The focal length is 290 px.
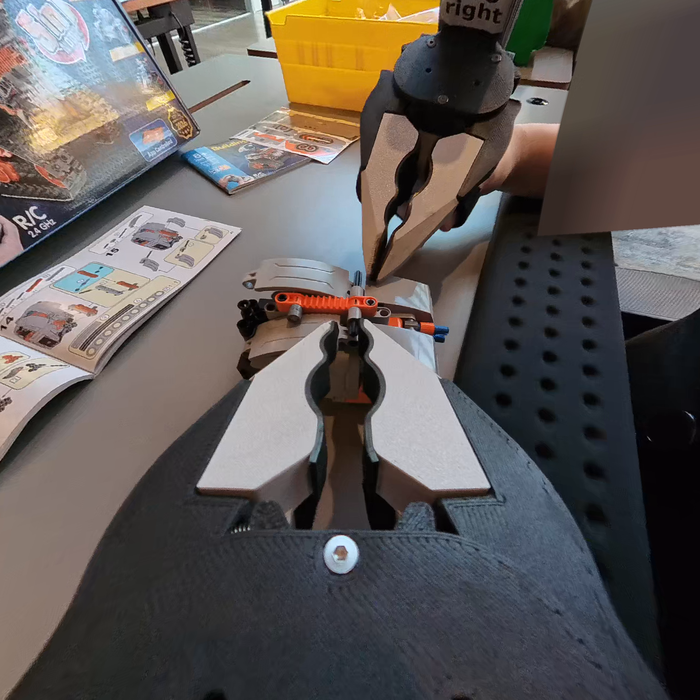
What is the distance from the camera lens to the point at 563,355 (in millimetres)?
190

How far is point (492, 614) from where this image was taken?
4.3 centimetres

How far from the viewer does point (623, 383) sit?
0.18 meters

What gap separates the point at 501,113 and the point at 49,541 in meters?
0.34

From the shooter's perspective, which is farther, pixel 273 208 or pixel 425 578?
pixel 273 208

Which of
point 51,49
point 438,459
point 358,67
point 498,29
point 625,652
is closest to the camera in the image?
point 625,652

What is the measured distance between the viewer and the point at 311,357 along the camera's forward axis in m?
0.11

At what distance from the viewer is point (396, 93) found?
183 mm

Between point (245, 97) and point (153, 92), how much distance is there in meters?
0.25

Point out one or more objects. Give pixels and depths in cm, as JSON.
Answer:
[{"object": "yellow bin", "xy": [340, 57], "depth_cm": 42.6}, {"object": "short black axle", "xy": [358, 279], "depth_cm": 17.4}, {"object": "sticker sheet", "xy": [295, 137], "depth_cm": 42.4}, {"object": "small booklet", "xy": [247, 162], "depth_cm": 37.8}, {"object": "black studded mat", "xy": [549, 359], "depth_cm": 18.9}, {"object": "orange toothed beam", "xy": [325, 303], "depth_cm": 16.0}]

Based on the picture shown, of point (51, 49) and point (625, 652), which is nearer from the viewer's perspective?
point (625, 652)

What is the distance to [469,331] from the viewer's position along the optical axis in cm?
21.6

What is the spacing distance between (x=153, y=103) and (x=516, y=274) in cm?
42.7

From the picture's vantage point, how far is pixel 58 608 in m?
0.14

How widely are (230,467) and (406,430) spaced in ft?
0.14

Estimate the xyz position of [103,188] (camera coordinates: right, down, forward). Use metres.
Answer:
(-0.248, -0.163, 0.296)

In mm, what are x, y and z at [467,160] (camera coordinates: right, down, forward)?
(69, -111, 172)

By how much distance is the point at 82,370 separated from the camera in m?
0.21
